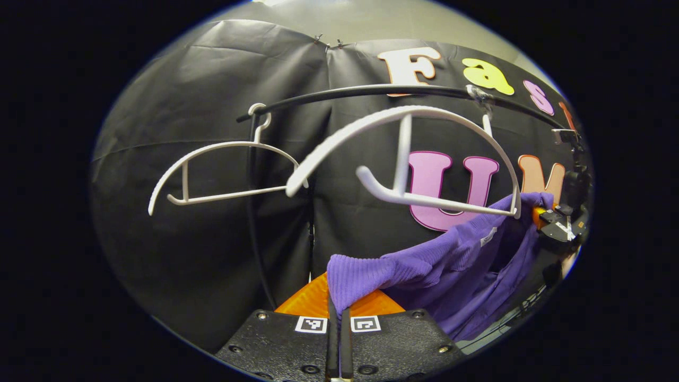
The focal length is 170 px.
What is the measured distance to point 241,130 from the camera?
35.5cm

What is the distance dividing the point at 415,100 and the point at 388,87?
1.410ft

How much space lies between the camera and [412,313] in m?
0.060

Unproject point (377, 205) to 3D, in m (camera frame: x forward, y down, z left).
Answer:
(0.568, 0.041, -0.128)

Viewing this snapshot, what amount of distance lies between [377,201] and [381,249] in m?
0.195

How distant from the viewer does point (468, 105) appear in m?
0.380

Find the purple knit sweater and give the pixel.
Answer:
[424,265]

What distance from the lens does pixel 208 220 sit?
32.2 centimetres

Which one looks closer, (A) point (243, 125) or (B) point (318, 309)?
(B) point (318, 309)

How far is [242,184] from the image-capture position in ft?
1.228

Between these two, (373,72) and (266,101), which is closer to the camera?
(266,101)

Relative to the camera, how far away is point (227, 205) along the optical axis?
1.182 ft

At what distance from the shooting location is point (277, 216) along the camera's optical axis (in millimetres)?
505

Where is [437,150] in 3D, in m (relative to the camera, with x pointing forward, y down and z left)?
(0.474, -0.164, -0.320)

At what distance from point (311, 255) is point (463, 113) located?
0.861 metres

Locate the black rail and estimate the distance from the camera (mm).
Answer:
[371,91], 193 mm

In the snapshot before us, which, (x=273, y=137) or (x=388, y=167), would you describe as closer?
(x=273, y=137)

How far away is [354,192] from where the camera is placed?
59.9cm

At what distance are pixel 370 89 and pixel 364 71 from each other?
59.4cm
